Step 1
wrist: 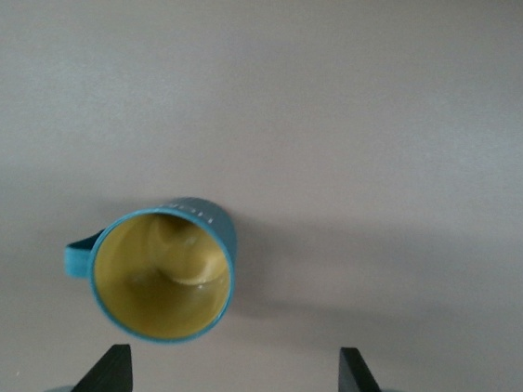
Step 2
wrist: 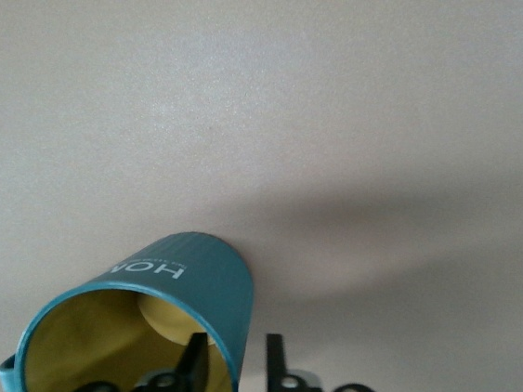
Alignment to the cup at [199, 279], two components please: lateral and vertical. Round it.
left 2 cm, up 4 cm
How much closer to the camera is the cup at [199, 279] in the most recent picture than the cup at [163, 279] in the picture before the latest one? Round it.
14 cm
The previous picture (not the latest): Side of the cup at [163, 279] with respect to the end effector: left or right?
left
